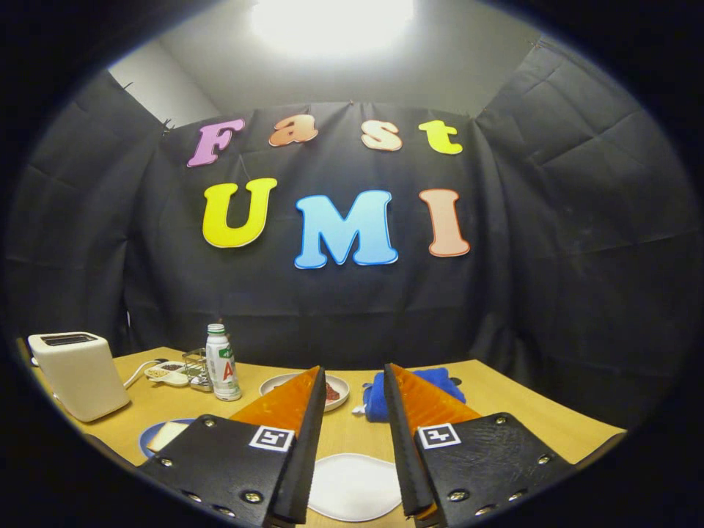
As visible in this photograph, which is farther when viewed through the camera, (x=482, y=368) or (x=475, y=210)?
(x=475, y=210)

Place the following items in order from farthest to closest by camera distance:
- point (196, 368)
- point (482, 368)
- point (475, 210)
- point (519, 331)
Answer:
point (475, 210) > point (519, 331) > point (482, 368) > point (196, 368)

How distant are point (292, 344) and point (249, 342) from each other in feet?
0.52

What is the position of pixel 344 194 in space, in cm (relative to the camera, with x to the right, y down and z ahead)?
(-2.9, -30.2, 87.9)

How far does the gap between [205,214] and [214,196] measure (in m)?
0.10

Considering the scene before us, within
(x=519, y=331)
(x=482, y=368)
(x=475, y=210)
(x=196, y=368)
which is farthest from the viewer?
(x=475, y=210)

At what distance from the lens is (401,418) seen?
0.08m

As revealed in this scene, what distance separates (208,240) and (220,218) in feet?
0.38

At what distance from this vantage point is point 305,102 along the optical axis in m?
1.04

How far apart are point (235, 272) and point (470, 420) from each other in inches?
34.48

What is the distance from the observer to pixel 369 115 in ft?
3.21

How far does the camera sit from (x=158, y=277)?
2.514ft

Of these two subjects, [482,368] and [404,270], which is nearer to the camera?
[482,368]

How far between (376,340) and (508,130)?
1127 mm

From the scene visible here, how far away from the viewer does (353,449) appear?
253mm

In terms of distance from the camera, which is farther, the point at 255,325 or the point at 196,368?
the point at 255,325

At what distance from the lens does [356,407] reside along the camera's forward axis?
1.297 ft

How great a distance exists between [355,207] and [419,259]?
0.32m

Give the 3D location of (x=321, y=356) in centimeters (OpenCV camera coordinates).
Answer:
(-10.4, 35.6, 75.6)

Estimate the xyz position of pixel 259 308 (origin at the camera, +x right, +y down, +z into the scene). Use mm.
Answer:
(-320, 174, 780)

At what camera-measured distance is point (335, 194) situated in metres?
0.88

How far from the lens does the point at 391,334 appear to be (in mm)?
778

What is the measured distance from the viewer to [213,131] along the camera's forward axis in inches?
37.80
